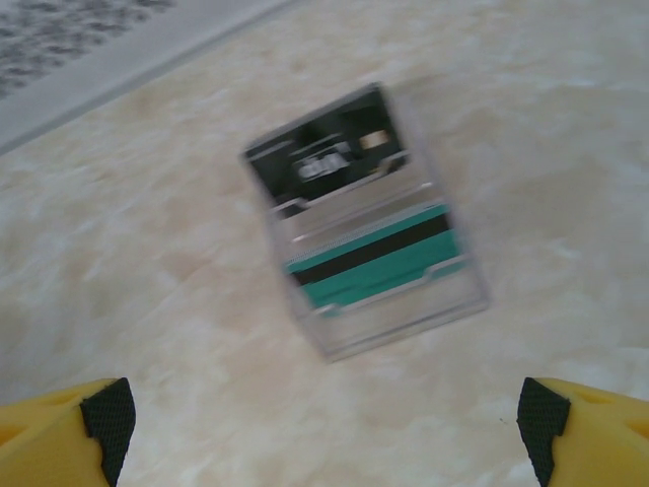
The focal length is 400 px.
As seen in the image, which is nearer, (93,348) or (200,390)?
(200,390)

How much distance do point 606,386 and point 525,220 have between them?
9.8 cm

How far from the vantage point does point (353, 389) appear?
0.782ft

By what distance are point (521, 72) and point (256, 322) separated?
0.258m

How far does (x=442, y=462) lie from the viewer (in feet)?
0.682

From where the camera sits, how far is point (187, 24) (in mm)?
437

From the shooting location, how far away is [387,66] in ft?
1.073

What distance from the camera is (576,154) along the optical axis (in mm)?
245

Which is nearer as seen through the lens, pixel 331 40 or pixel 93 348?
pixel 93 348

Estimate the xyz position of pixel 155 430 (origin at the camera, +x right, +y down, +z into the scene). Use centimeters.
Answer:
(-11.7, 12.7, 27.4)

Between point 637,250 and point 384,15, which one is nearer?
point 637,250

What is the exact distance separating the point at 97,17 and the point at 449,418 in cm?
50.0

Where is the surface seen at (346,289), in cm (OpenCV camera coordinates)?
(1.3, 2.4, 23.3)

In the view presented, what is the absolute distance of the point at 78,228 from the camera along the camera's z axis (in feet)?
1.280

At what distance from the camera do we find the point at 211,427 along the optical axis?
0.856 feet

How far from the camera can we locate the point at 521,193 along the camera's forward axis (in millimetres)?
247

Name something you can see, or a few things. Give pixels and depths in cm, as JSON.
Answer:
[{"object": "stand", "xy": [370, 244], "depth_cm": 21.5}]

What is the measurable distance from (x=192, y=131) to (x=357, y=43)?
0.175 metres
